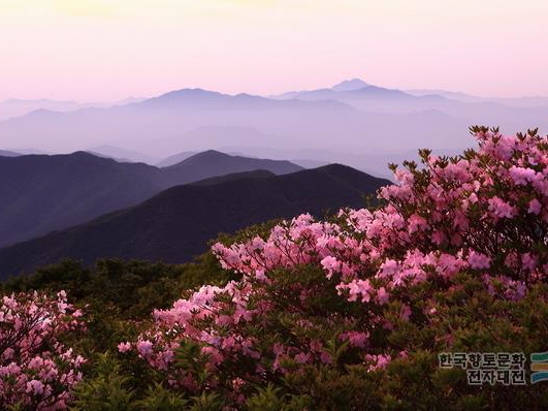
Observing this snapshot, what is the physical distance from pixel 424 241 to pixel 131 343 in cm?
358

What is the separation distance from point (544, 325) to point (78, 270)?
18667 millimetres

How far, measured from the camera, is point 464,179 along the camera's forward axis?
24.0 feet

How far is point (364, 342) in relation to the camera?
5.76 meters

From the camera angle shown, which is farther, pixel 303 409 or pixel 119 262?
pixel 119 262

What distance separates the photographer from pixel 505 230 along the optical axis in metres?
6.53

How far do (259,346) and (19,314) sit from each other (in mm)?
4094

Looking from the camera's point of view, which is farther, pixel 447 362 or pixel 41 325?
pixel 41 325

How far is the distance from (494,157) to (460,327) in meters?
3.06

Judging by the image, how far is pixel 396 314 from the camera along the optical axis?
5451 mm

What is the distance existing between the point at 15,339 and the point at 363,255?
463 centimetres

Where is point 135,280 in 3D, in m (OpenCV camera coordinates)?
(-4.71, 2.55, 20.56)

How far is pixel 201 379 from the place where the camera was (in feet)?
16.3

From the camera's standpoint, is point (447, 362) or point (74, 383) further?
point (74, 383)

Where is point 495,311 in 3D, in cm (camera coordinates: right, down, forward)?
(186, 89, 502)

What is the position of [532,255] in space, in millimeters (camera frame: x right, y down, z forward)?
(2613, 507, 6052)

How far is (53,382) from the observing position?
628cm

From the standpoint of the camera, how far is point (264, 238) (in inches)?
446

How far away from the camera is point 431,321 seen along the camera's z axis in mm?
5286

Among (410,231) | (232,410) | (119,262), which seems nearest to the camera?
(232,410)

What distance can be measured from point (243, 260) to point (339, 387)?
362 cm

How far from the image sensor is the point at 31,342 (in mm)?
8219

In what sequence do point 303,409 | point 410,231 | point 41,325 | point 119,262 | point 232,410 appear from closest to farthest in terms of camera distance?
point 303,409
point 232,410
point 410,231
point 41,325
point 119,262
